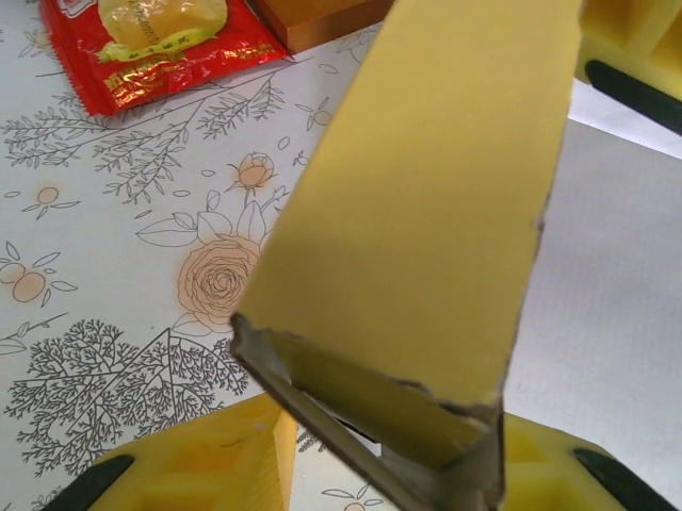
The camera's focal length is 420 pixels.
**Could you work out how far sideways the hand has to go to line up with the orange-brown board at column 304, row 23?**
24 mm left.

**To point the jaws dead-on at the small red packet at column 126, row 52, how much should they move horizontally and vertically in the gripper's frame?**
109 mm left; 74 mm up.

**in gripper-cam coordinates, is the orange-brown board an up move or a down move?**
Up.

